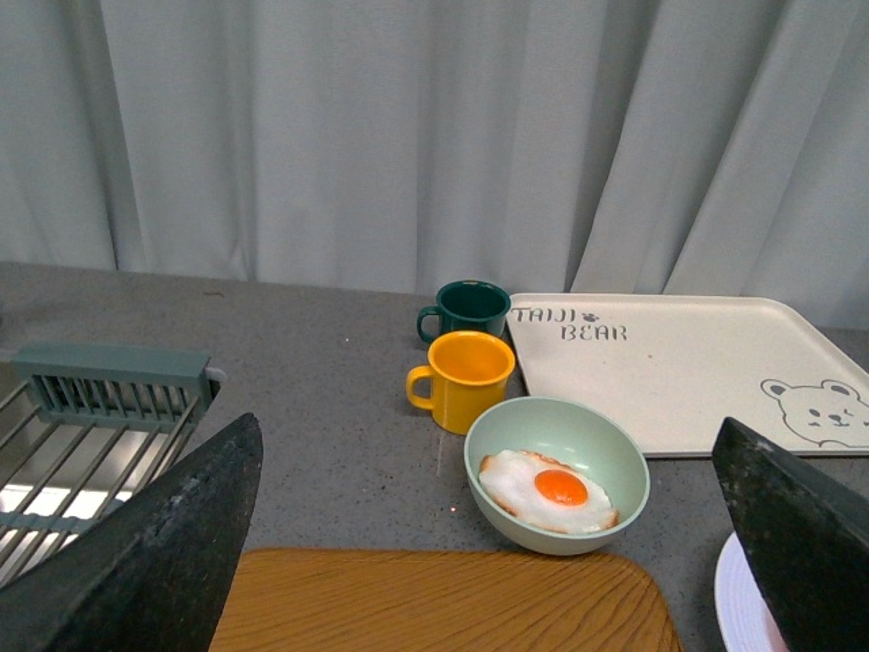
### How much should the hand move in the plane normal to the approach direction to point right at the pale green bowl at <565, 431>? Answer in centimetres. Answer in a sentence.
The in-plane displacement from the gripper axis to the pale green bowl at <565, 431> amounts to 10.0 cm right and 22.1 cm down.

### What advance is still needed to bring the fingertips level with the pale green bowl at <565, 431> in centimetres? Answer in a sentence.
In the gripper's forward direction, the gap from the tips to the pale green bowl at <565, 431> measures 26.7 cm.

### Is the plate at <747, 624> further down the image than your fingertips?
Yes.

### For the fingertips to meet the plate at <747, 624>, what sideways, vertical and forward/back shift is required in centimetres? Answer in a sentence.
Relative to the jaws and in their own frame, the plate at <747, 624> is 18.3 cm right, 24.8 cm down and 11.7 cm forward.

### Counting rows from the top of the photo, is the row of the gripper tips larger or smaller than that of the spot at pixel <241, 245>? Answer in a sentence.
The row number is larger for the gripper tips.

